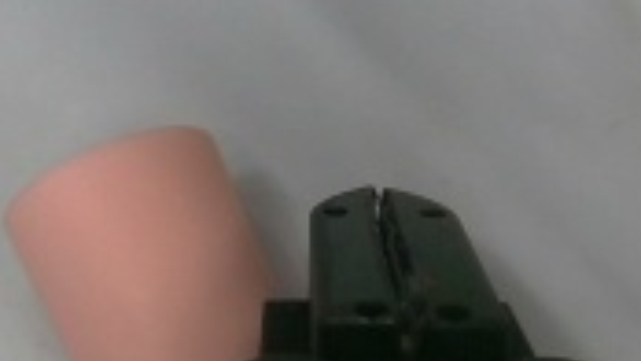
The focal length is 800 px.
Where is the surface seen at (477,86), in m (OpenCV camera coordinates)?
(0.026, -0.015, 0.134)

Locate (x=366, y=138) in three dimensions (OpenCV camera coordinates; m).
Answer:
(0.007, -0.007, 0.129)

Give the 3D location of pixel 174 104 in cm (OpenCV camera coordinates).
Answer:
(-2.3, -1.2, 12.7)

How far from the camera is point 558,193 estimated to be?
0.427ft

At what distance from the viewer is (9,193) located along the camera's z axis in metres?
0.121

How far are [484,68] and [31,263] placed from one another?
78 millimetres

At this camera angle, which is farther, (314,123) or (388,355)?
(314,123)

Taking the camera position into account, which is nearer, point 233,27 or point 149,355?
point 149,355

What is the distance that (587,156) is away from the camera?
13.2 cm

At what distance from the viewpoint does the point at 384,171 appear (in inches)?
5.04

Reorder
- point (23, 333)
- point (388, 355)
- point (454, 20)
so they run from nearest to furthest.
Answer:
1. point (388, 355)
2. point (23, 333)
3. point (454, 20)

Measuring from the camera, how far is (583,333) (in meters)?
0.124

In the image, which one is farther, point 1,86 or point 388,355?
point 1,86

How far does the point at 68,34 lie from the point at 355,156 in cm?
5.0

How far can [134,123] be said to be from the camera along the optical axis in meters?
0.126

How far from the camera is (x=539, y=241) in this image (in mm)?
128

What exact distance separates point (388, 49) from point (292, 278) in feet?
0.138

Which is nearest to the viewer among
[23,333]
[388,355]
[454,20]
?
[388,355]

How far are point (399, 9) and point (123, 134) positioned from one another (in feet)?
0.164

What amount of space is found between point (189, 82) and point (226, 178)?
0.120 ft

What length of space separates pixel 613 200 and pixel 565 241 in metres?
0.011

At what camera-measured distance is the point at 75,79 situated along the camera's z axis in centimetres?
12.7

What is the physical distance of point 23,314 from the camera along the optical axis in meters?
0.116
